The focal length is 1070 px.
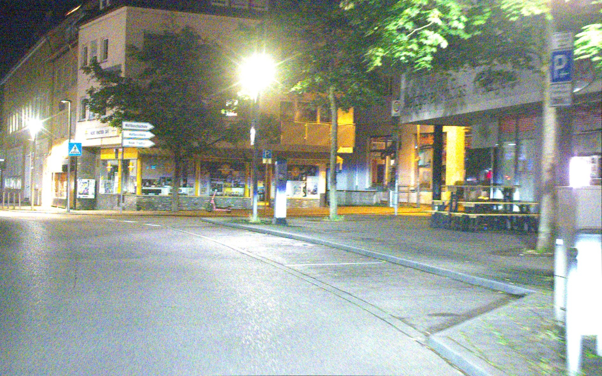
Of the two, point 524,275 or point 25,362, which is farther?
point 524,275

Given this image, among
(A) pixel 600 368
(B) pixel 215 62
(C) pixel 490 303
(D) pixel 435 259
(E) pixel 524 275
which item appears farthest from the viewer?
(B) pixel 215 62

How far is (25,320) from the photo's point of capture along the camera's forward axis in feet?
36.9

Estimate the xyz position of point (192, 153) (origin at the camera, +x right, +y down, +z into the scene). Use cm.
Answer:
(-481, -137, 4885)

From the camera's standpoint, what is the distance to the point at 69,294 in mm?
13796

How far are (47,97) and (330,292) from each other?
6341cm

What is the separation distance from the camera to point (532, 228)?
28079 mm

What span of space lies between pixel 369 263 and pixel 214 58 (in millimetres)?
32275

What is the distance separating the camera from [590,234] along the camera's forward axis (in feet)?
30.6

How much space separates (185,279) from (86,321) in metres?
4.33

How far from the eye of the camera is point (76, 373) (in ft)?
27.1

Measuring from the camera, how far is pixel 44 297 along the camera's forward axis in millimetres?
13265

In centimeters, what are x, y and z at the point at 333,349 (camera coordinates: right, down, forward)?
(30, 145, 950)

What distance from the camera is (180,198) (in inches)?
2089

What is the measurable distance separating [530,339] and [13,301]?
6486mm

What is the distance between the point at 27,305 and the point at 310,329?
3.72 meters

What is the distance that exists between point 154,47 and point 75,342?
42702 millimetres

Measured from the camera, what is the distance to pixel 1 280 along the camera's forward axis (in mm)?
15389

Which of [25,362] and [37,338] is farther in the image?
[37,338]

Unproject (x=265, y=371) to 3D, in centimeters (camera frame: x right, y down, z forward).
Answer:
(-26, 147, 852)

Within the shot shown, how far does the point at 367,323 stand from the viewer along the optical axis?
1110 centimetres

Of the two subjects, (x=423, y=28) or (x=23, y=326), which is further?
(x=423, y=28)

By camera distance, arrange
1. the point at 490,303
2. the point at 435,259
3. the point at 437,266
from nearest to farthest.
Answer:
1. the point at 490,303
2. the point at 437,266
3. the point at 435,259
